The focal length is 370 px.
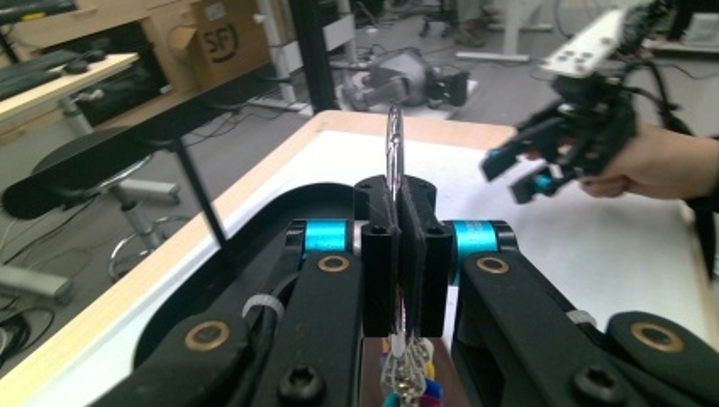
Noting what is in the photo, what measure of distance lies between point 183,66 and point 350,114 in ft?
7.476

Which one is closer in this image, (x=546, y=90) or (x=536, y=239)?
(x=536, y=239)

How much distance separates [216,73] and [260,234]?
7.465 feet

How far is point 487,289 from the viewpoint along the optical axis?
66mm

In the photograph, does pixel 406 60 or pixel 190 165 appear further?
pixel 406 60

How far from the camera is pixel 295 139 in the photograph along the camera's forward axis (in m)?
0.683

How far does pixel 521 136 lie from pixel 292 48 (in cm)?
209.9

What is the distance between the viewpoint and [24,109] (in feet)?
3.465

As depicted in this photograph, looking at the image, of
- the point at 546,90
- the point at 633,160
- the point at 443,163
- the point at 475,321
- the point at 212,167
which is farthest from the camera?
the point at 546,90

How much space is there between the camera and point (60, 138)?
5.009ft

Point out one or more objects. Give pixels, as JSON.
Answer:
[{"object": "ring", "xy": [394, 153]}]

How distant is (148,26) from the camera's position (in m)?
2.316

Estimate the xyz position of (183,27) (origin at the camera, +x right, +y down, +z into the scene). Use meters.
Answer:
(-1.118, -1.121, 2.343)

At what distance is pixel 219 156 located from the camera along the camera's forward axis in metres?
1.957

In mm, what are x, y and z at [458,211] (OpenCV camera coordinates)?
(122, 11, 444)

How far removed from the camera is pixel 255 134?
2119 millimetres

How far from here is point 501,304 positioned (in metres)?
0.061

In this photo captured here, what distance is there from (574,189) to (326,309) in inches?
18.61
